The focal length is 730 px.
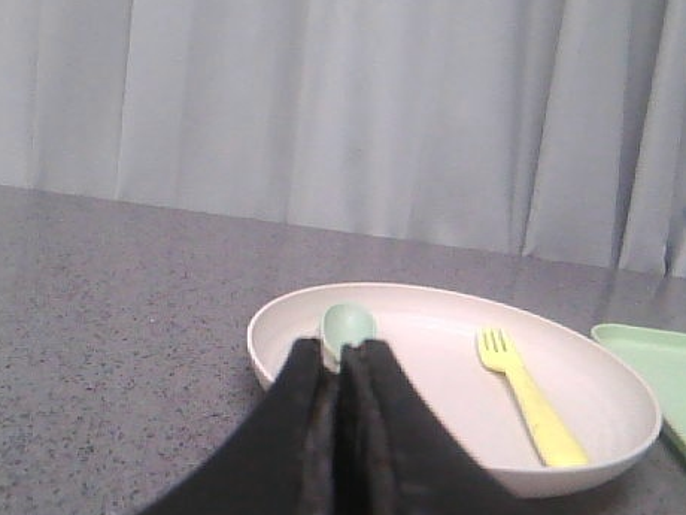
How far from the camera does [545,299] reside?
0.660m

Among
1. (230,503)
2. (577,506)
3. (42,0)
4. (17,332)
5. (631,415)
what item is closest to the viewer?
(230,503)

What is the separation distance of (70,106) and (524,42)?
1.558 ft

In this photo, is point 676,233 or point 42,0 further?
point 676,233

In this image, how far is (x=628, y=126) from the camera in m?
0.771

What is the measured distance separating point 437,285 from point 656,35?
0.363m

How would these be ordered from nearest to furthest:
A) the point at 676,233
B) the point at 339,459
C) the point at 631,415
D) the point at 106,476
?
the point at 339,459, the point at 106,476, the point at 631,415, the point at 676,233

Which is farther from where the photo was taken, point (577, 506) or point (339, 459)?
point (577, 506)

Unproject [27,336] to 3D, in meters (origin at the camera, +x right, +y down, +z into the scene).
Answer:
(-0.185, 0.046, 0.437)

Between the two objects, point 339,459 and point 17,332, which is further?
point 17,332

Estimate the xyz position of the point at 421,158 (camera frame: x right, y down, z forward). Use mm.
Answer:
(84, -106, 779)

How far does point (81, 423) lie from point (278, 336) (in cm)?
12.4

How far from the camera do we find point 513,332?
49.9cm

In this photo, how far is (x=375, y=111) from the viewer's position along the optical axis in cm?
76.5

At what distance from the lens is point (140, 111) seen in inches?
29.95

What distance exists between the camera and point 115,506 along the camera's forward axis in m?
0.299

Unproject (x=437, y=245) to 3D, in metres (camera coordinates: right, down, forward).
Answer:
(0.104, -0.013, 0.803)

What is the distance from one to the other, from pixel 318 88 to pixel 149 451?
499 mm

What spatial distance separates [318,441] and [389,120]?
69.9 cm

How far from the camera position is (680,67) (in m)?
0.746

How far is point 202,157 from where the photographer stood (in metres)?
0.776

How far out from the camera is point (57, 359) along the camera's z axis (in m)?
0.415

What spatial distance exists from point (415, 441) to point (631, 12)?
29.87 inches
